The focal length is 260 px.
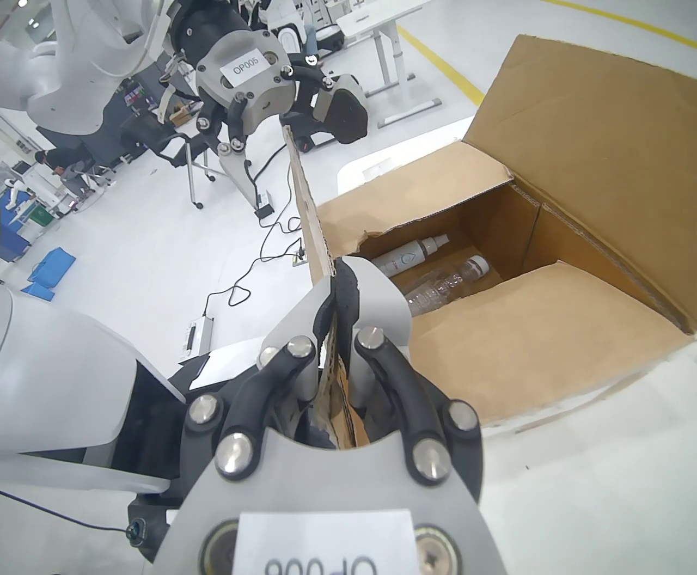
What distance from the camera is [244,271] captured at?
62.32 inches

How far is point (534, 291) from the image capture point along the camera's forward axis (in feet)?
0.71

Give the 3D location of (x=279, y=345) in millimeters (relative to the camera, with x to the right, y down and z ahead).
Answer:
(-20, 23, 89)

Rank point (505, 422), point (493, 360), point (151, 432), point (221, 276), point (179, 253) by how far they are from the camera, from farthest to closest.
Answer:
point (179, 253)
point (221, 276)
point (151, 432)
point (493, 360)
point (505, 422)

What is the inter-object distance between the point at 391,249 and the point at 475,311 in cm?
19.2

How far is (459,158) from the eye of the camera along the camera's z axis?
312 mm

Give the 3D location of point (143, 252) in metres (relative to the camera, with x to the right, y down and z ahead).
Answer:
(-1.653, -0.216, 2.189)

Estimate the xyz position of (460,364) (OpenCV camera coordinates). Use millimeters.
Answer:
(95, 67, 199)

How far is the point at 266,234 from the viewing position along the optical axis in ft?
5.64

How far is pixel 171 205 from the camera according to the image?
8.202 ft

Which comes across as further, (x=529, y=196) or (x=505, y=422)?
(x=529, y=196)

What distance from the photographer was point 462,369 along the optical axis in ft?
0.64

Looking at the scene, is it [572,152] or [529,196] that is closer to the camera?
[572,152]

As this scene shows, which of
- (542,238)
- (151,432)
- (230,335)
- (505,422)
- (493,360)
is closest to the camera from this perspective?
(505,422)

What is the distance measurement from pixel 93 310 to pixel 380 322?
2.68m

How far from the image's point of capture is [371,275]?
0.11 m

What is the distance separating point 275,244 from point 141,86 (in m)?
4.12

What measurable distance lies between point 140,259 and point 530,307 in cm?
264.3

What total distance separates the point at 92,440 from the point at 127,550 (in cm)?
107.8

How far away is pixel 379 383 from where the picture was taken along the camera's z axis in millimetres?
78

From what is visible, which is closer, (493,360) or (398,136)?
(493,360)

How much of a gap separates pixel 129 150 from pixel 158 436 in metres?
4.99

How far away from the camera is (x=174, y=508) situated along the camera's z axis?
597mm
